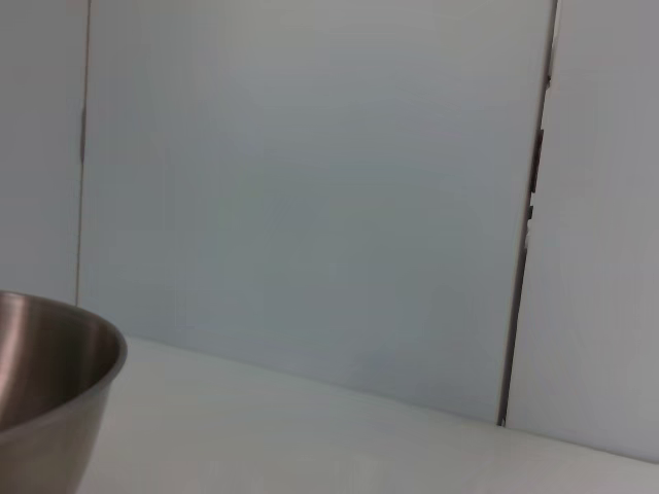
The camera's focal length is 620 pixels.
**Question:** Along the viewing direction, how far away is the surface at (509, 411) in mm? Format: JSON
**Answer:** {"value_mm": 444}

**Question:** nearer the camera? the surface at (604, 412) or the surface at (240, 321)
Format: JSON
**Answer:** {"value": "surface at (604, 412)"}

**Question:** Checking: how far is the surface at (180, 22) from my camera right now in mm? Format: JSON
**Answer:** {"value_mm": 517}

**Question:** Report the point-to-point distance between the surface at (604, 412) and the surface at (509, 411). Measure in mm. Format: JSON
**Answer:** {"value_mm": 62}

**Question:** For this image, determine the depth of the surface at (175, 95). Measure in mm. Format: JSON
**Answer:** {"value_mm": 527}

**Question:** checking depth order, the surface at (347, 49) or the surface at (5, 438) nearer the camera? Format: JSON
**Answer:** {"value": "surface at (5, 438)"}

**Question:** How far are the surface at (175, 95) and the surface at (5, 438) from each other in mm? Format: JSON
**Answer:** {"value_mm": 404}

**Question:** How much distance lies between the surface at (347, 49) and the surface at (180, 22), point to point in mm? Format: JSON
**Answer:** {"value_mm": 153}

